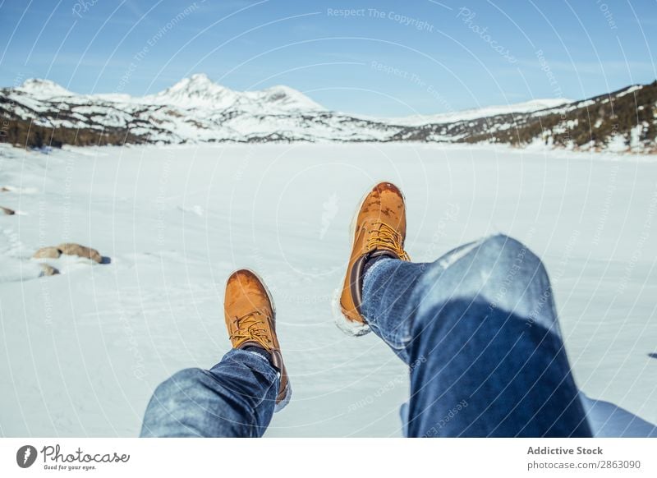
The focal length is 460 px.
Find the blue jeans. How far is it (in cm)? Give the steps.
Location: (440, 343)
Opposite edges: (148, 406), (558, 330)
Size in the image = √((558 - 148)² + (406 - 330)²) = 417 px
Physical size ≈ 43.6 cm
Distance from the camera = focal length · physical size / size in the image = 460 · 43.6 / 417 = 48.1 cm
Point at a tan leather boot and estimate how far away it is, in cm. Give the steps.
Location: (371, 245)
Opposite edges: (350, 332), (392, 184)
Size in the image = √((392 - 350)² + (332 - 184)²) = 154 px
Physical size ≈ 28.3 cm
Distance from the camera = focal length · physical size / size in the image = 460 · 28.3 / 154 = 84.5 cm
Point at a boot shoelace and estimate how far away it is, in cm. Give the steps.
Location: (387, 240)
Opposite edges: (372, 229), (410, 257)
Size in the image = √((410 - 372)² + (257 - 229)²) = 47 px
Physical size ≈ 8.4 cm
Distance from the camera = focal length · physical size / size in the image = 460 · 8.4 / 47 = 82.2 cm
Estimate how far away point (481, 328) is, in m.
0.47
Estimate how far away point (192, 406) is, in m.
0.48
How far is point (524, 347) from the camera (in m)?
0.46
